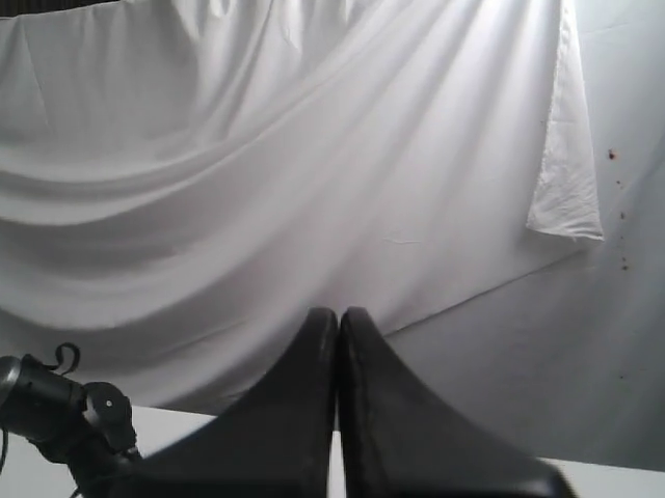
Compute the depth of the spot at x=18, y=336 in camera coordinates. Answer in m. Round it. 1.6 metres.
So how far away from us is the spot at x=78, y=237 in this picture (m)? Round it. 1.5 metres.
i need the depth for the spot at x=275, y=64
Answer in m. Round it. 1.3 metres.
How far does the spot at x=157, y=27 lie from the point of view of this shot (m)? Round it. 1.3 metres.
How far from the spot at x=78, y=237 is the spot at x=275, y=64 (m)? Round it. 0.8 metres.
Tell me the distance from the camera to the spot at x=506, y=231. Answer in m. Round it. 1.2 metres.
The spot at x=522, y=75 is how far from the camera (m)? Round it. 1.1 metres.
